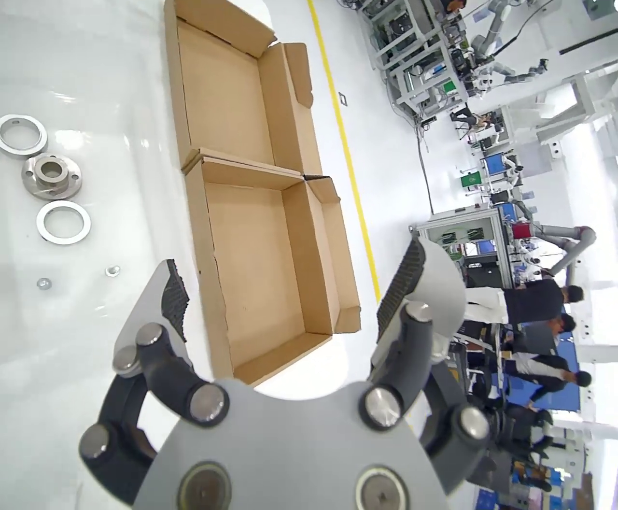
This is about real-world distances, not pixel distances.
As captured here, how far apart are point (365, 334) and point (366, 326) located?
6.6cm

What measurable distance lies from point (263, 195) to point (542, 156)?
6.643m

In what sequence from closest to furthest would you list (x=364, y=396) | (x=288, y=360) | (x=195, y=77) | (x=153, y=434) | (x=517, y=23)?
(x=364, y=396) < (x=153, y=434) < (x=288, y=360) < (x=195, y=77) < (x=517, y=23)

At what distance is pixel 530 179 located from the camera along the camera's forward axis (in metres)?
4.545

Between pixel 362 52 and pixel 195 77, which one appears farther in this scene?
pixel 362 52

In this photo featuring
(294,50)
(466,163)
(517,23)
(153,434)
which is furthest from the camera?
(466,163)

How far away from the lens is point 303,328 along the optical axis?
1.580ft

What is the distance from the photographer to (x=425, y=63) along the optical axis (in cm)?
316.5

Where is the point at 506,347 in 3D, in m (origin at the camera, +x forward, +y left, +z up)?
(2.309, -2.207, -1.078)

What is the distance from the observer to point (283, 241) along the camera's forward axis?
483mm

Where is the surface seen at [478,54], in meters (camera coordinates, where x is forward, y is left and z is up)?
(2.737, -2.329, 2.476)

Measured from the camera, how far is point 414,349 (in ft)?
0.230

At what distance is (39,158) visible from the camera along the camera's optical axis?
0.790ft

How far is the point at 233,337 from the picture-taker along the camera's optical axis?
373 mm

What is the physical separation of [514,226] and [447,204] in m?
1.908

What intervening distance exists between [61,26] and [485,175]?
24.169 ft

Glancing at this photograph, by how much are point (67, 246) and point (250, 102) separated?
1.346ft

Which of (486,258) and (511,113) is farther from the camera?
(511,113)

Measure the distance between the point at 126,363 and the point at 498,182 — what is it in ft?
23.592

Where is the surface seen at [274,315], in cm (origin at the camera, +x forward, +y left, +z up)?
(43.7, 4.6, -13.0)

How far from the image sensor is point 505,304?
7.026 ft

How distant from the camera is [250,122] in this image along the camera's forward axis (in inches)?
18.62

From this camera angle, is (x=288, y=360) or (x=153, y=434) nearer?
(x=153, y=434)
